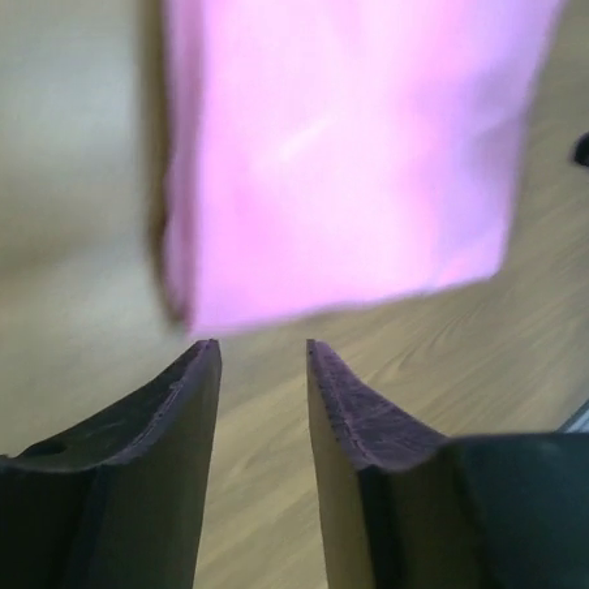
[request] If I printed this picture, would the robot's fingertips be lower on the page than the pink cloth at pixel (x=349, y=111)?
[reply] yes
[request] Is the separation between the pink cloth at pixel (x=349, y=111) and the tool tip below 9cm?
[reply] no
